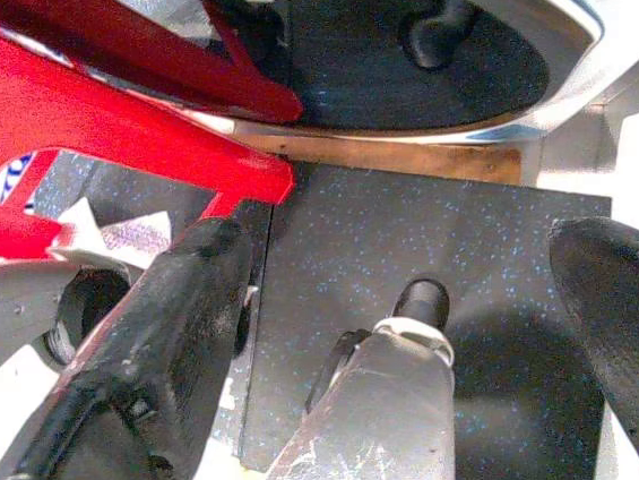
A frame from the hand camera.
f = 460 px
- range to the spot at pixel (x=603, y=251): 8 cm
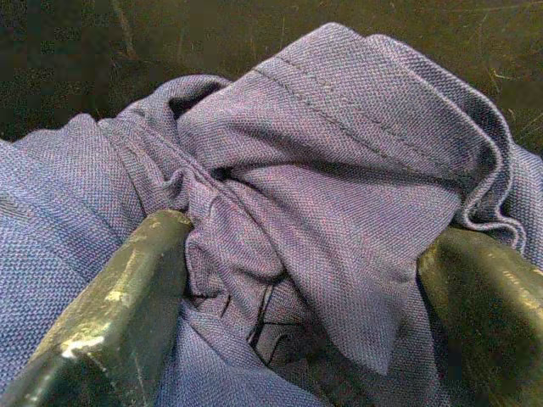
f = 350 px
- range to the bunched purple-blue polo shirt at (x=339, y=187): 9 cm
